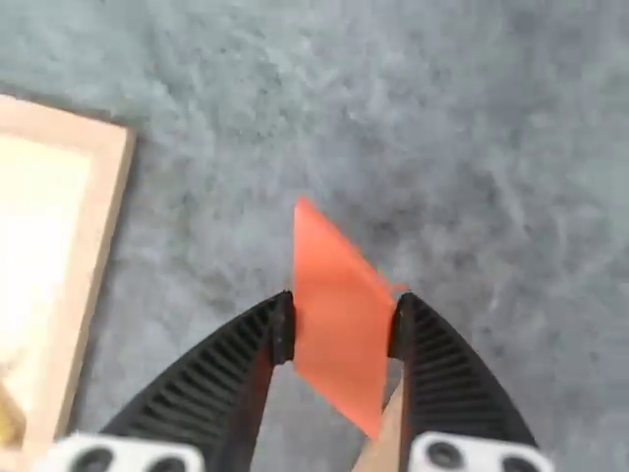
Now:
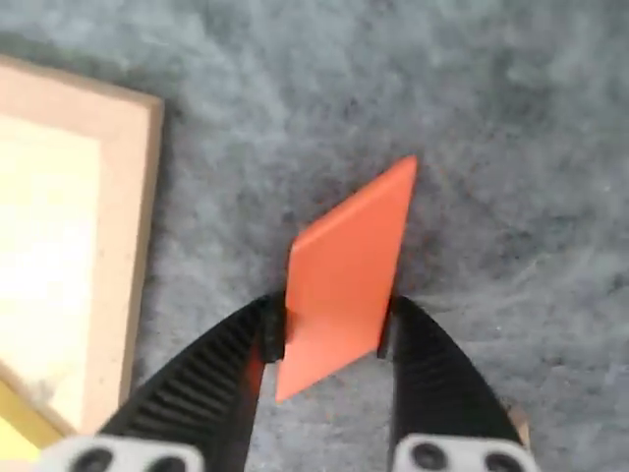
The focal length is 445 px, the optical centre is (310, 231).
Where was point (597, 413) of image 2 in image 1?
hidden
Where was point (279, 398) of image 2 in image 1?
hidden
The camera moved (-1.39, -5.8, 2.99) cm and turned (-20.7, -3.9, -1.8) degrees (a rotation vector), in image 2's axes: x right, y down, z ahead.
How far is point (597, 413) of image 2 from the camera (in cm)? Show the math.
Same point in image 1: hidden, so can't triangulate
Depth ≈ 14.0 cm
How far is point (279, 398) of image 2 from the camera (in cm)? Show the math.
Same point in image 1: hidden, so can't triangulate
Depth ≈ 13.6 cm
